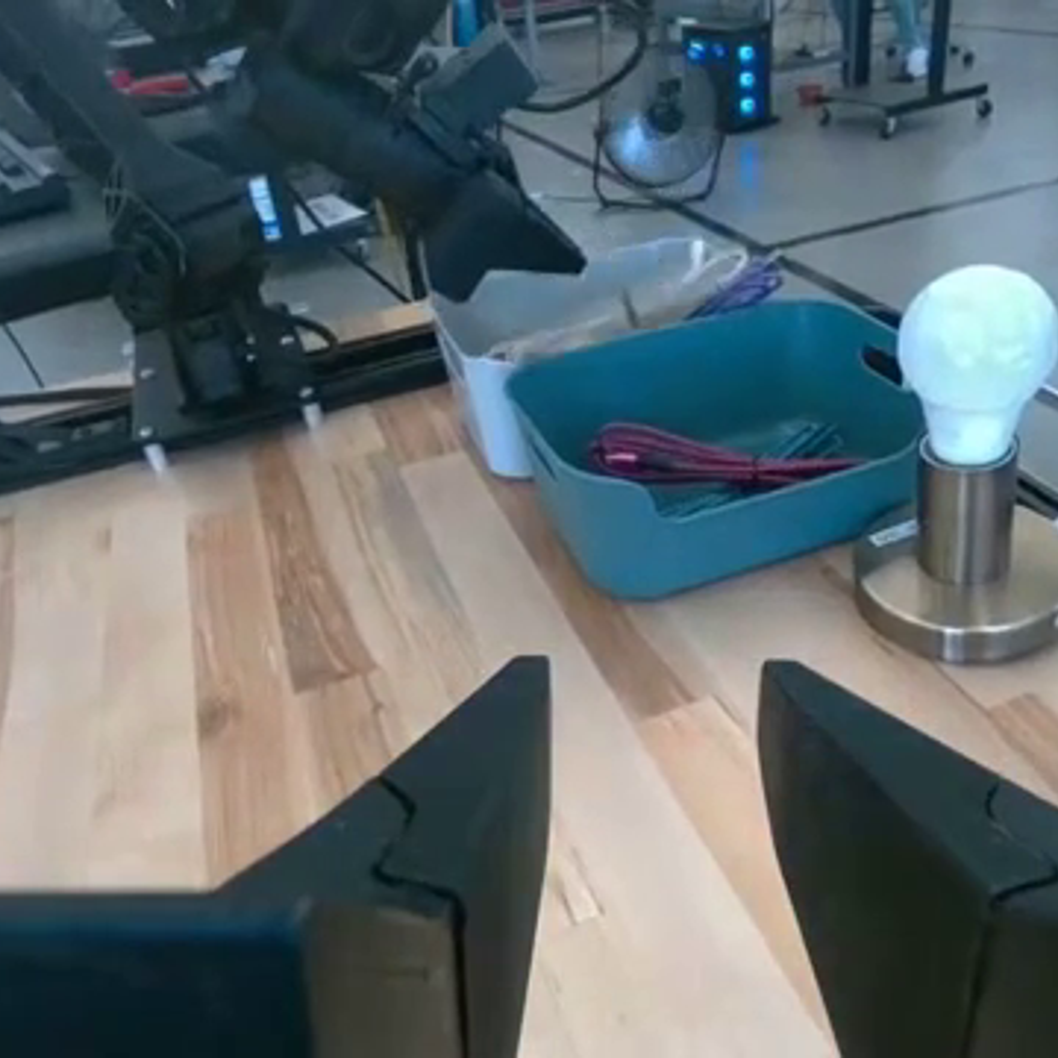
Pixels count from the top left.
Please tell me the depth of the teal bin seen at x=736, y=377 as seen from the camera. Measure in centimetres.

Approx. 55.6 cm.

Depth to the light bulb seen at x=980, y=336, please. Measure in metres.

Approx. 0.352 m.

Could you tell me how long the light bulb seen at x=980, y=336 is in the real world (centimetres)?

Approx. 7.8 cm.

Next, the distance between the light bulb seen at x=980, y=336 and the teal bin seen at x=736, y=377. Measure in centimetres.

Approx. 21.2 cm.

